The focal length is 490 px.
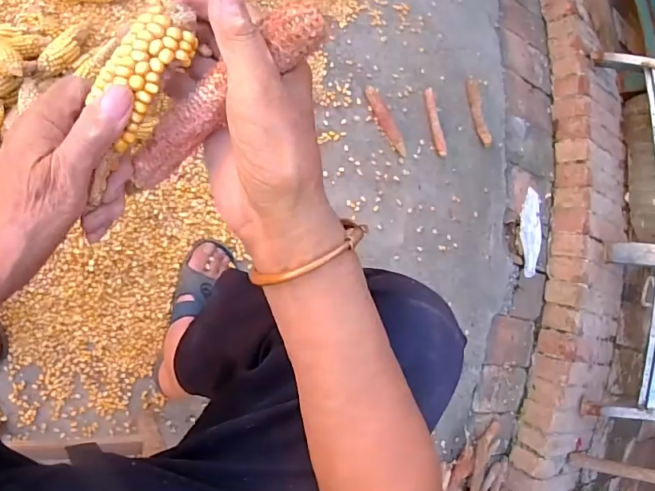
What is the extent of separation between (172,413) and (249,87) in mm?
647

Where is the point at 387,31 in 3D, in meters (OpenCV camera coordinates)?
(0.146, -0.417, 0.911)

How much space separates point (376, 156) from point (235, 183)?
0.686m

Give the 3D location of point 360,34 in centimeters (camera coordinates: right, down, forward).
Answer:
(8.7, -39.9, 88.9)

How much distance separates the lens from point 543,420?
42.10 inches

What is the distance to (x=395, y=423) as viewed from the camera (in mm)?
281

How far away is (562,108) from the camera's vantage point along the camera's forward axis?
3.658ft

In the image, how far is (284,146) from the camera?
216 mm

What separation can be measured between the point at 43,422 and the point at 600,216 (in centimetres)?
125.6

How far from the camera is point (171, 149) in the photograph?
25.5 cm

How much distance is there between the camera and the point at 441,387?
1.146ft

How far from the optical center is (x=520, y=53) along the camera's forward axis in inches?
43.93

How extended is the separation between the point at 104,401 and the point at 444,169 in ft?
2.490

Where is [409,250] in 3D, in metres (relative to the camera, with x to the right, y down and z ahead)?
(0.158, 0.006, 0.939)

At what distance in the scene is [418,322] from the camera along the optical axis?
0.345m

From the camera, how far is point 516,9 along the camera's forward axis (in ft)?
3.680
